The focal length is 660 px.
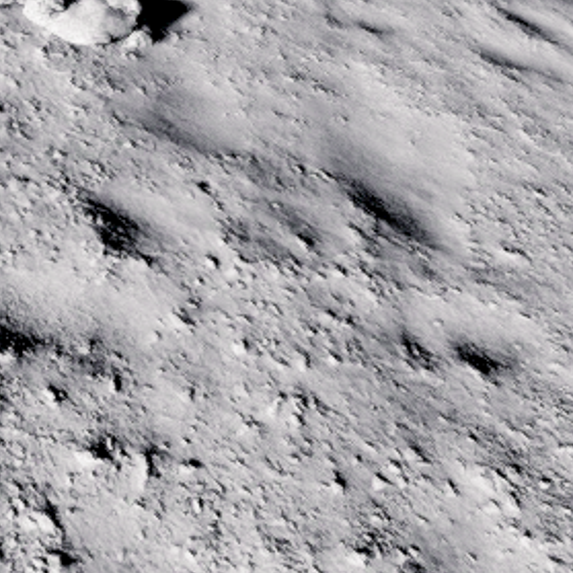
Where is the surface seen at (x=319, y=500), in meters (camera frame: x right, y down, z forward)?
(0.14, 1.04, 3.15)

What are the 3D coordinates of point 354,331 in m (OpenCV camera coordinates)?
(0.38, 0.29, 3.99)

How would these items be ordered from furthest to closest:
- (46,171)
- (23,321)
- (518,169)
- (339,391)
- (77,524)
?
(518,169) > (46,171) > (339,391) > (23,321) > (77,524)

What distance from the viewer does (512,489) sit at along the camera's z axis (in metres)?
3.49

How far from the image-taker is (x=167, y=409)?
325 centimetres

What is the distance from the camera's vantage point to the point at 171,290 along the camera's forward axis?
381 centimetres

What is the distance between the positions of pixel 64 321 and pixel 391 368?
6.13 feet

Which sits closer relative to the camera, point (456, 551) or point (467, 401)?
point (456, 551)

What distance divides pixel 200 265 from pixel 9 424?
4.95 feet

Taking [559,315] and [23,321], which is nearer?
[23,321]

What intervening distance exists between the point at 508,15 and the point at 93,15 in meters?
4.80

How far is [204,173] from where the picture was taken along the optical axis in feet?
15.3

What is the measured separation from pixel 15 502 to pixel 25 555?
9.8 inches

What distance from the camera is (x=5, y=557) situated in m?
2.60

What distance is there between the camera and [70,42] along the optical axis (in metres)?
5.38

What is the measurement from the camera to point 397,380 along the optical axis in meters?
3.81

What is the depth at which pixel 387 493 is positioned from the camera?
3.28m

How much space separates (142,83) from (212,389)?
2.92 metres

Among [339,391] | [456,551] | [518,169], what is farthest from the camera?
[518,169]

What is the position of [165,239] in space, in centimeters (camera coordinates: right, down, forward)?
(-78, -28, 409)

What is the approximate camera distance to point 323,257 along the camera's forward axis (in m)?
4.37

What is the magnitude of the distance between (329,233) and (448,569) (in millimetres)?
2283

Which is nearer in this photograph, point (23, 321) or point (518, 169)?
point (23, 321)
